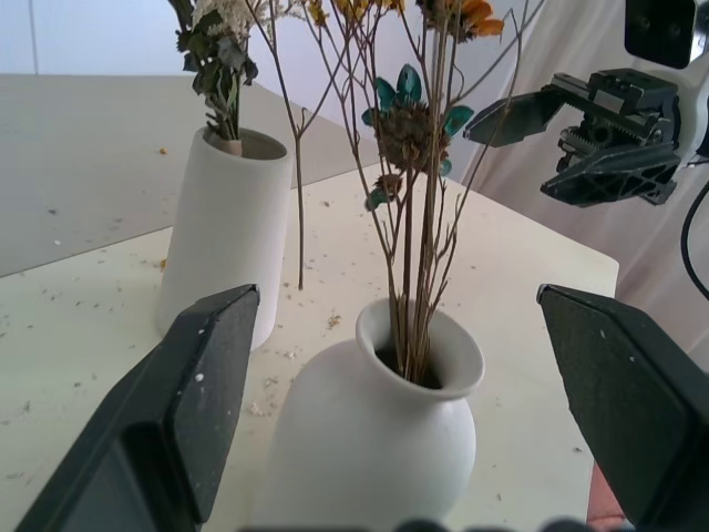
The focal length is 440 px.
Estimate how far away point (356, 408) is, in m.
0.149
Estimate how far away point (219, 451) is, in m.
0.075
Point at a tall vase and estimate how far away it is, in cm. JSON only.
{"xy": [372, 451], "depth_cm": 14.4}
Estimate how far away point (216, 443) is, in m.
0.074
